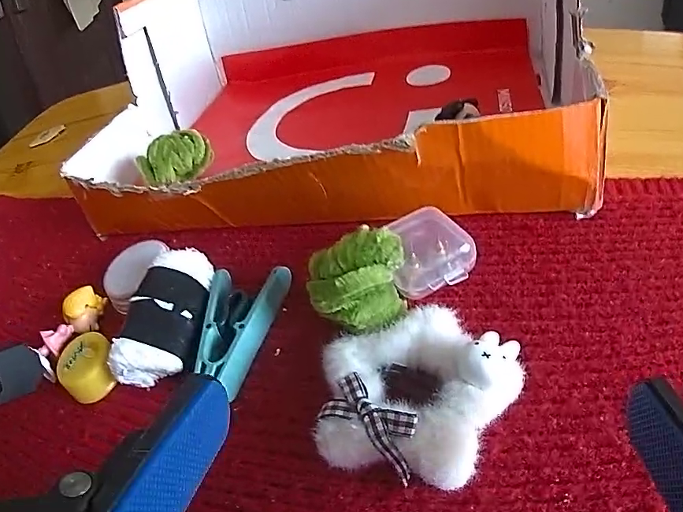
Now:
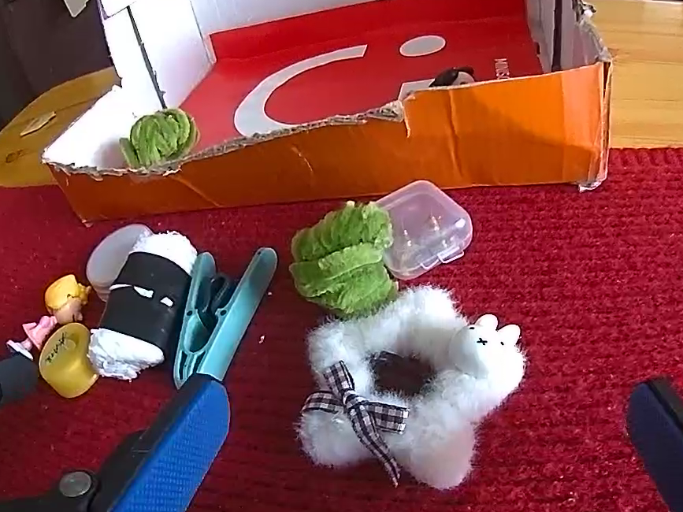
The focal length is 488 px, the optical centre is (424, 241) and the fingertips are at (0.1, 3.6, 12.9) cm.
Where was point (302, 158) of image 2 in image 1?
[318, 183]
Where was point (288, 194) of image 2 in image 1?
[300, 217]
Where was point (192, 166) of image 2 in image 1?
[212, 187]
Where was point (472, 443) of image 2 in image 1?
[475, 448]
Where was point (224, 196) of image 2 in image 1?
[239, 216]
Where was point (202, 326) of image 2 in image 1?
[220, 338]
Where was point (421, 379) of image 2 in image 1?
[430, 389]
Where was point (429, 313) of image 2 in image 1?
[437, 329]
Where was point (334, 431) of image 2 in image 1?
[348, 436]
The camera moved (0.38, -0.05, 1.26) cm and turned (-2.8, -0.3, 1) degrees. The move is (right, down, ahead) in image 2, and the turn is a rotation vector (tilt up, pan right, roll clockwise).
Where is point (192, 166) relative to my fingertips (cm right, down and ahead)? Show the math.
In image 1: (212, 187)
Lens distortion: too large to triangulate
Depth by eye ≈ 17.5 cm
Right of the camera ≈ -9.1 cm
Down from the camera ≈ -2.9 cm
Offset = (right, down, depth) - fingertips = (-9.1, -2.9, 17.5) - (0.1, 3.6, 12.9) = (-9.2, -6.5, 4.6) cm
Would closing now pinch that exact spot? no
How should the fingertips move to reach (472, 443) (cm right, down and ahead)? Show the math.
In image 1: (475, 448)
Lens distortion: too large to triangulate
Depth by eye ≈ 11.4 cm
Right of the camera ≈ 1.2 cm
Down from the camera ≈ 5.0 cm
Offset = (right, down, depth) - fingertips = (1.2, 5.0, 11.4) - (0.1, 3.6, 12.9) = (1.1, 1.4, -1.5) cm
Would closing now pinch that exact spot? yes
